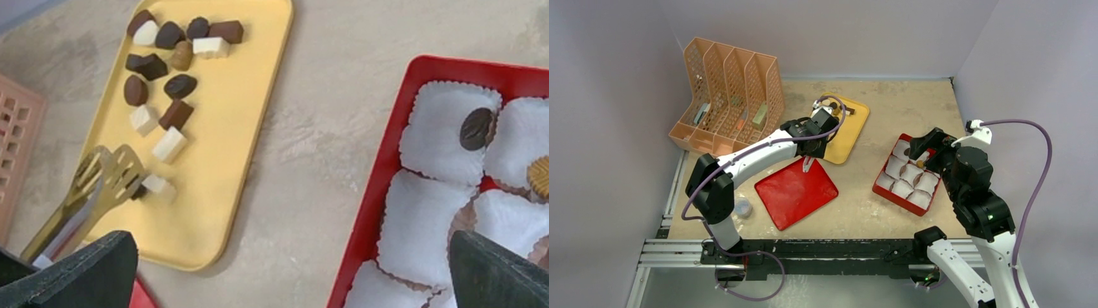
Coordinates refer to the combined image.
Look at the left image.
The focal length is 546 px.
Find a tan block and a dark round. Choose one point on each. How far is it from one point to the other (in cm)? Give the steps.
Tan block: pixel (548, 176), depth ≈ 39.3 cm
Dark round: pixel (475, 129), depth ≈ 42.8 cm
Difference in the image plane ≈ 5.6 cm
Depth difference = 42.8 - 39.3 = 3.5 cm
Total distance = sqrt(difference in the image plane^2 + depth difference^2) = sqrt(5.6^2 + 3.5^2) = 6.6 cm
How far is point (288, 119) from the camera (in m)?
0.528
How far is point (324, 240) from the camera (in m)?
0.475
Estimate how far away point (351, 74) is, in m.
0.514
